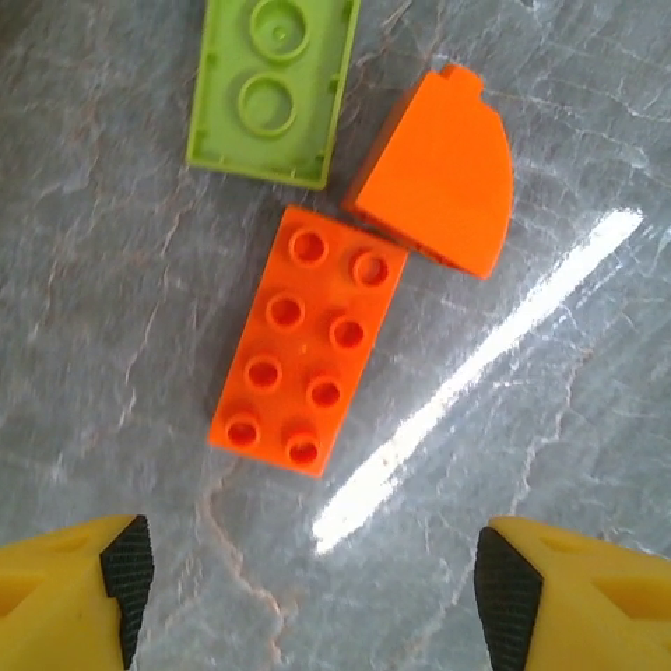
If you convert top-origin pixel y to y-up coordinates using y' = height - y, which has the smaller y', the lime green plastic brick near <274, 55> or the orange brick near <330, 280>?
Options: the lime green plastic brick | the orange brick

the orange brick

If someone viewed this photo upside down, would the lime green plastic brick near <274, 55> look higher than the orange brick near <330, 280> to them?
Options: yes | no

no

